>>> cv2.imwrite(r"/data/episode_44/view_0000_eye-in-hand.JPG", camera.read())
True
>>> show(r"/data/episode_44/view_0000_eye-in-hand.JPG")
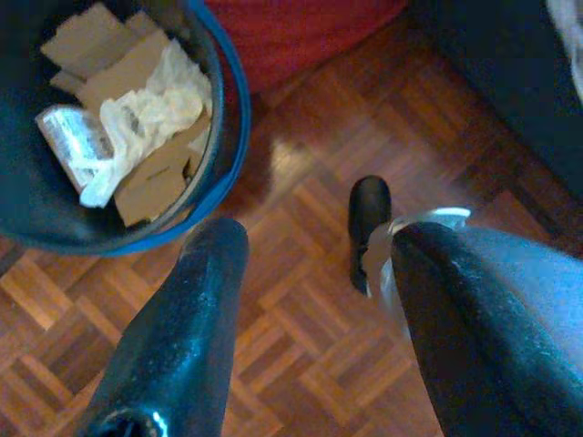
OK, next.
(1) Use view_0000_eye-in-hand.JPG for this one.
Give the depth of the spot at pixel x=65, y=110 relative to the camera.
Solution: 17.5 inches
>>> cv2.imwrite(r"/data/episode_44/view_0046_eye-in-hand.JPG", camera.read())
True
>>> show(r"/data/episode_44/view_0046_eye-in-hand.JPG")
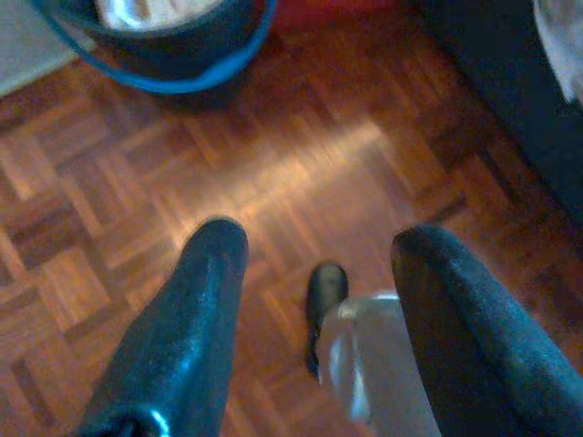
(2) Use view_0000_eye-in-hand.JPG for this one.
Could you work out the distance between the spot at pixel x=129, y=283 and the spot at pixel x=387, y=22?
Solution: 24.4 inches
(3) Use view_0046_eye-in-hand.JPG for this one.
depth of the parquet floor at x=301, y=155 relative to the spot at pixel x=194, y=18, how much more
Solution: 11.2 inches
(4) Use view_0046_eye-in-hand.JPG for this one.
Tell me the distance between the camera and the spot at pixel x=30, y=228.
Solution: 26.0 inches
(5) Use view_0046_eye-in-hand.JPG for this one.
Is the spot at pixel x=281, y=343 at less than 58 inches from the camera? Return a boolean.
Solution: true
